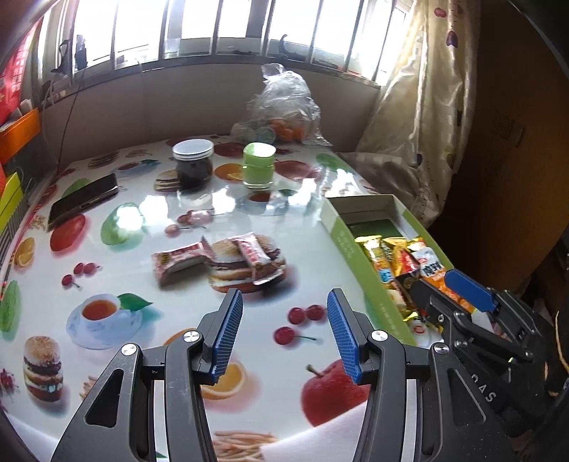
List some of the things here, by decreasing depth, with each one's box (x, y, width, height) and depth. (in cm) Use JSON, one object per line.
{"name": "clear plastic bag", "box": [232, 63, 99, 83], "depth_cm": 43.9}
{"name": "green glass jar", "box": [242, 143, 34, 46], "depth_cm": 33.0}
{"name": "dark jar with lid", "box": [172, 139, 42, 50], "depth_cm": 32.8}
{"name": "green cardboard box", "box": [320, 195, 133, 150], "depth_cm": 32.8}
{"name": "colorful snack packet", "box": [406, 237, 21, 16], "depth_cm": 29.0}
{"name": "colorful snack packet", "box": [381, 237, 26, 27], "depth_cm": 28.2}
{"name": "colorful snack packet", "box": [355, 235, 55, 80], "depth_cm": 27.5}
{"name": "wrapped candy bar", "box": [355, 235, 38, 53], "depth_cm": 27.5}
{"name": "colorful snack packet", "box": [230, 232, 53, 53], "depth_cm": 23.1}
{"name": "colorful snack packet", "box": [151, 236, 64, 50], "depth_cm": 21.3}
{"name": "colorful snack packet", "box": [408, 318, 25, 30], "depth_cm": 20.7}

